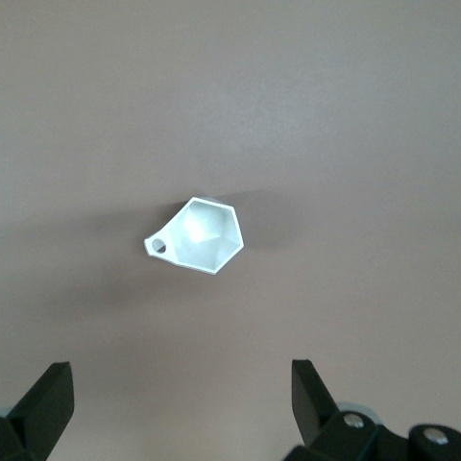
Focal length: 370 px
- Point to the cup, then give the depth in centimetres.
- (203, 236), 48.2 centimeters
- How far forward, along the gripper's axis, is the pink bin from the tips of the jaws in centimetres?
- This image doesn't seem to have a pink bin in it.
